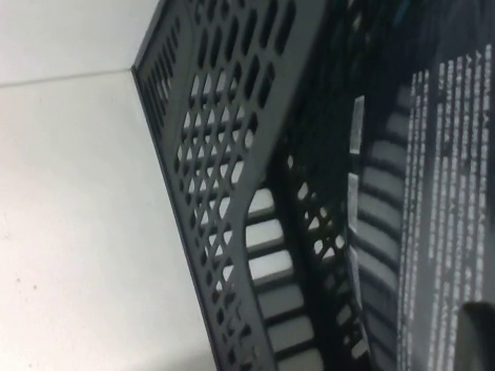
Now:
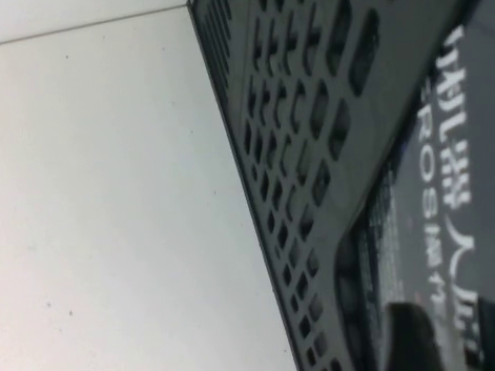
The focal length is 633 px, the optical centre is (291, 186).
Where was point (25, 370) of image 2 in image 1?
out of view
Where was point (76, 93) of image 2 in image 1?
[32, 134]
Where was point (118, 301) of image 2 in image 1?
[61, 293]
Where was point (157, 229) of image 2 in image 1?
[93, 239]
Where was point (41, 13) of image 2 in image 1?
[9, 73]
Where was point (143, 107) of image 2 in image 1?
[84, 147]
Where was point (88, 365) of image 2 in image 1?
[36, 343]
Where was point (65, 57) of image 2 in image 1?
[24, 107]
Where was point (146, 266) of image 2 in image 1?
[84, 267]
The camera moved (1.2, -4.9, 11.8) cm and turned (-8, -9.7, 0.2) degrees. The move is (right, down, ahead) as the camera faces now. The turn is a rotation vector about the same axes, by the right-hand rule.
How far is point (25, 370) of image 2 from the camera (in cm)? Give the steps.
Match in image 1: out of view, so can't triangulate
Depth by eye ~ 31.8 cm
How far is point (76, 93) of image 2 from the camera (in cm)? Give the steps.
Match in image 1: (32, 134)
Lens distortion: small
Without the rotation = (32, 134) rotated by (8, 9.7, -0.2) degrees = (146, 49)
Disparity in x = 146 - 76 = 70 px
Pixels from centre = 146 - 291 = -145 px
Depth = (focal length * move right - pixels from centre * move ahead) / disparity = (633 * 1.2 - (-145) * 11.8) / 70 = (759.6 - (-1711)) / 70 = 2470.6 / 70 = 35.3 cm
